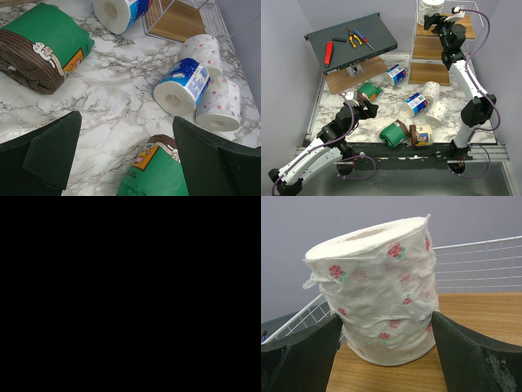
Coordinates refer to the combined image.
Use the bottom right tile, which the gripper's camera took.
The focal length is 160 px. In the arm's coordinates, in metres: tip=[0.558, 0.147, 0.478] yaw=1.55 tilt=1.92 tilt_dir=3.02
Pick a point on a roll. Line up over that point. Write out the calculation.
Roll: at (377, 290)
Spot straight below the gripper: (385, 316)
Error right in the image ≈ 0.009 m, after correcting for the viewing angle (in raw pixels, the point is left of the landing spot)
Error up in the image ≈ -0.030 m, after correcting for the viewing angle (in raw pixels, the point is above the landing spot)
Image right, in the arm's axes = (cos(yaw), sin(yaw)) = (cos(1.55), sin(1.55)) = (0.021, 1.000)
Image up, in the arm's axes = (-sin(yaw), cos(yaw)) = (-1.000, 0.021)
Move = error right × image right + error up × image up = 0.009 × (0.021, 1.000) + (-0.030) × (-1.000, 0.021) = (0.030, 0.008) m
Goal = tip + move = (0.558, 0.147) + (0.030, 0.008) = (0.588, 0.155) m
Distance to move = √(0.030² + 0.008²) = 0.031 m
Lined up before the move (within 0.02 m)? 0.031 ≥ 0.02, so no
